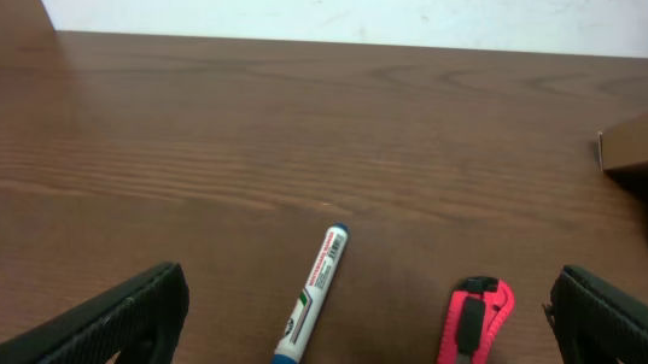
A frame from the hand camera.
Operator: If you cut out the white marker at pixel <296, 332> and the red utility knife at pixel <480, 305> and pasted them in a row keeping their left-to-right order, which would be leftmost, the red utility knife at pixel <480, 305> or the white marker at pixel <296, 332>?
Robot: the white marker
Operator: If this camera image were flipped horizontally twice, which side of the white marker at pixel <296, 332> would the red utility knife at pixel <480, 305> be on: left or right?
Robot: right
